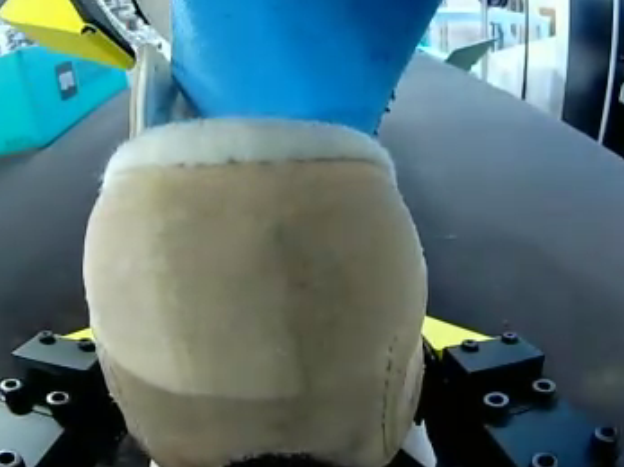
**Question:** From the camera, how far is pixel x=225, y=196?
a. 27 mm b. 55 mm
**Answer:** b.

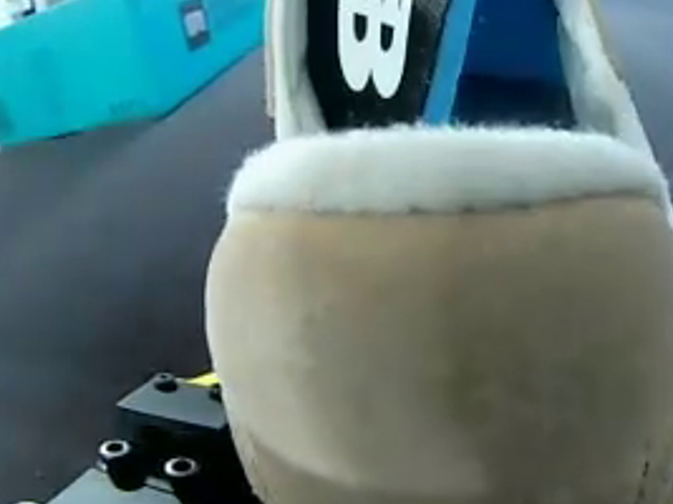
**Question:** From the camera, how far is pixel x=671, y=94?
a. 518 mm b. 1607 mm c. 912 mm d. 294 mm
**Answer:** d.

